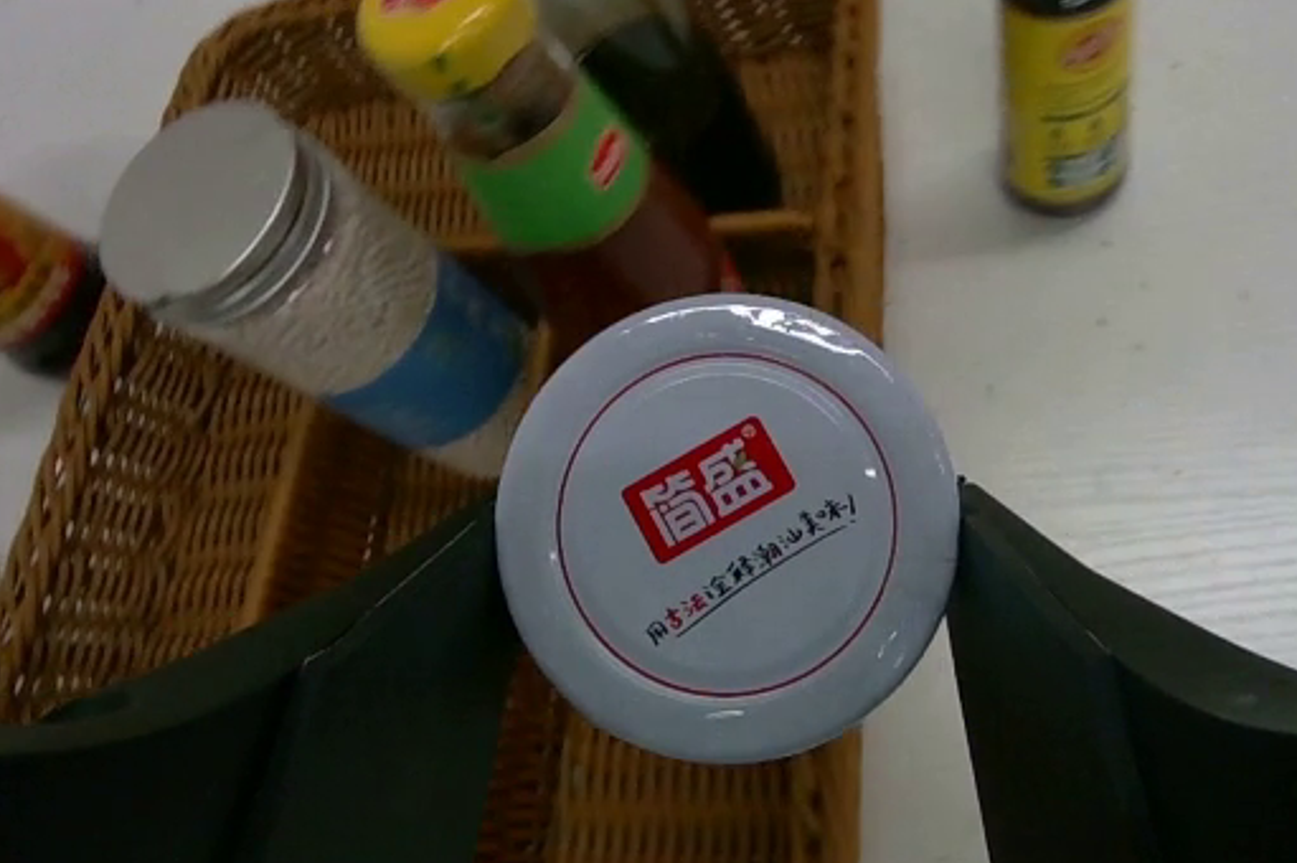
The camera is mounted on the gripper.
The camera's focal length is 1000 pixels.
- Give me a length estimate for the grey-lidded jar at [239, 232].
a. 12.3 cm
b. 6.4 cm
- a.
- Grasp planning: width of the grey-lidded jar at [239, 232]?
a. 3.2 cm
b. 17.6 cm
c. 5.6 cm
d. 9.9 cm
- c.
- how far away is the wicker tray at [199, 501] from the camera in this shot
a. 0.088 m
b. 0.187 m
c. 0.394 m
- c.
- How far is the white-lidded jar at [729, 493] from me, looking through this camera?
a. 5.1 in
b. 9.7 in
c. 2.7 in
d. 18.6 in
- a.
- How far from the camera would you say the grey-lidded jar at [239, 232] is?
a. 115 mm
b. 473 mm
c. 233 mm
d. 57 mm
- c.
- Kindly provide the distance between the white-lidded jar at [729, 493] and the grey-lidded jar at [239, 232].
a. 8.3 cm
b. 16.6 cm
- b.
